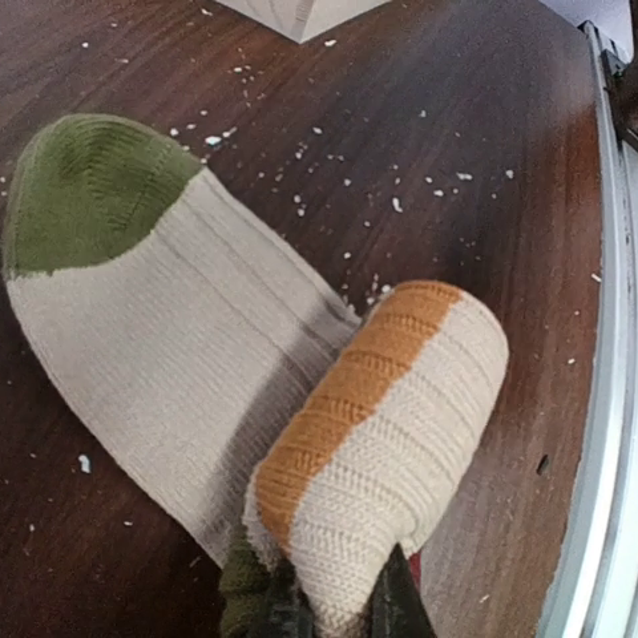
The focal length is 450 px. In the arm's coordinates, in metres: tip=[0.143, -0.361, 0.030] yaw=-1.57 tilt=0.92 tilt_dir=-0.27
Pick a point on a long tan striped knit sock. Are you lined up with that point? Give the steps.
Long tan striped knit sock: at (359, 479)
Spot straight below the gripper: (341, 559)
Gap right in the image ≈ -0.005 m, after correcting for the viewing angle (in raw pixels, the point is right of the landing spot)
Gap up in the image ≈ 0.017 m
Image right, in the arm's axes = (cos(yaw), sin(yaw)) = (cos(-1.57), sin(-1.57)) = (0.001, -1.000)
Image up, in the arm's axes = (-sin(yaw), cos(yaw)) = (1.000, 0.001)
Move = gap right · image right + gap up · image up = -0.005 · (0.001, -1.000) + 0.017 · (1.000, 0.001) = (0.017, 0.005) m
New position = tip + move = (0.143, -0.361) + (0.017, 0.005) = (0.160, -0.356) m
Length of the move = √(0.017² + 0.005²) = 0.018 m
Lined up (within 0.02 m)? 0.018 < 0.02, so yes
